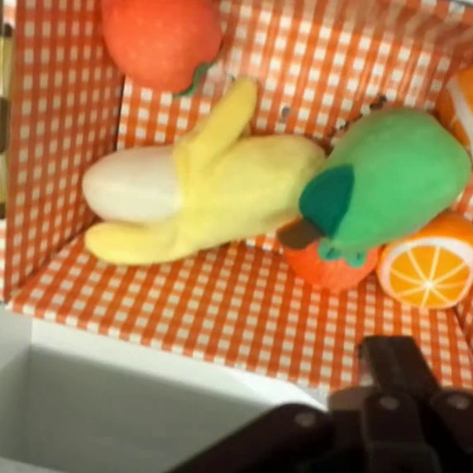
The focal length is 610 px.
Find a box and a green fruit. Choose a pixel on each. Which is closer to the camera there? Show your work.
Box: at (238, 331), depth ≈ 32.1 cm
Green fruit: at (403, 169), depth ≈ 27.7 cm
Compare the depths: 27.7 < 32.1
Answer: green fruit
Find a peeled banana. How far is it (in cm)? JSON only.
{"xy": [246, 186], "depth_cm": 30.5}
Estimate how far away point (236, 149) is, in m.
0.308
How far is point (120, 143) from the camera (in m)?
0.344
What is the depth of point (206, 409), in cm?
43.8
